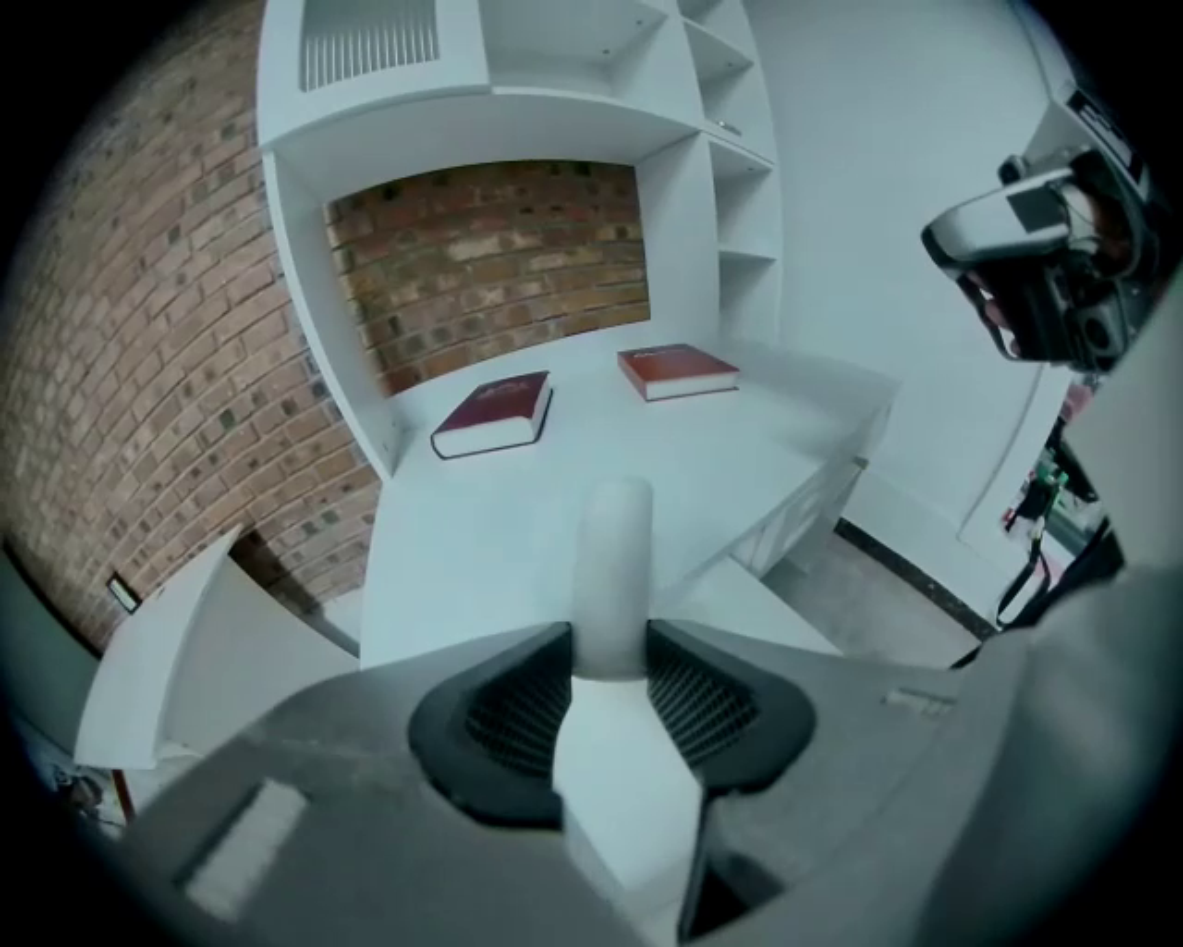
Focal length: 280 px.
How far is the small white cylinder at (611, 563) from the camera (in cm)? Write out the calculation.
True size ≈ 8.7 cm
Opposite edges: (608, 680), (614, 482)
Size in pixels = √((614 - 608)² + (680 - 482)²) = 198 px
Depth = focal length · true size / size in pixels = 280 · 8.7 / 198 = 12.3 cm
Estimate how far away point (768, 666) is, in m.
0.061
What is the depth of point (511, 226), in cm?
48.7
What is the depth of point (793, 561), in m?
0.951
